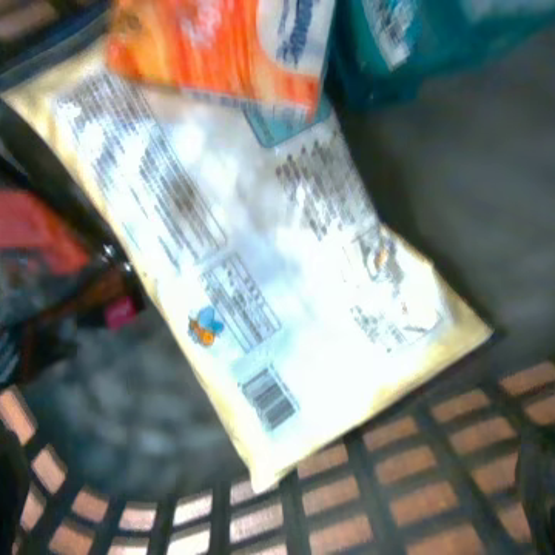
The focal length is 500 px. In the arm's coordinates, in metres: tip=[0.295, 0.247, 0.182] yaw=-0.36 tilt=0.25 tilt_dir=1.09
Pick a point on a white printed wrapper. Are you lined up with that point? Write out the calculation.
White printed wrapper: at (316, 316)
Going straight down, the gripper lands at: (264, 299)
Offset right in the picture: about 0.023 m
Offset up in the picture: about -0.008 m
Picture right, in the arm's axes = (cos(yaw), sin(yaw)) = (cos(-0.36), sin(-0.36)) = (0.936, -0.352)
Picture up, in the arm's axes = (-sin(yaw), cos(yaw)) = (0.352, 0.936)
Move = offset right * picture right + offset up * picture up = 0.023 * (0.936, -0.352) + (-0.008) * (0.352, 0.936) = (0.019, -0.016) m
Goal = tip + move = (0.295, 0.247) + (0.019, -0.016) = (0.314, 0.231) m
Length of the move = sqrt(0.019^2 + (-0.016)^2) = 0.025 m
Lined up (within 0.02 m)? 0.025 >= 0.02, so no
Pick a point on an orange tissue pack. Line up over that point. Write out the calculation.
Orange tissue pack: at (235, 51)
Going straight down, the gripper lands at: (264, 299)
Offset right in the picture: about -0.010 m
Offset up in the picture: about 0.091 m
Picture right, in the arm's axes = (cos(yaw), sin(yaw)) = (cos(-0.36), sin(-0.36)) = (0.936, -0.352)
Picture up, in the arm's axes = (-sin(yaw), cos(yaw)) = (0.352, 0.936)
Move = offset right * picture right + offset up * picture up = -0.010 * (0.936, -0.352) + 0.091 * (0.352, 0.936) = (0.023, 0.089) m
Goal = tip + move = (0.295, 0.247) + (0.023, 0.089) = (0.318, 0.336) m
Length of the move = sqrt(0.023^2 + 0.089^2) = 0.092 m
Lined up before moving (within 0.02 m)? 0.092 >= 0.02, so no
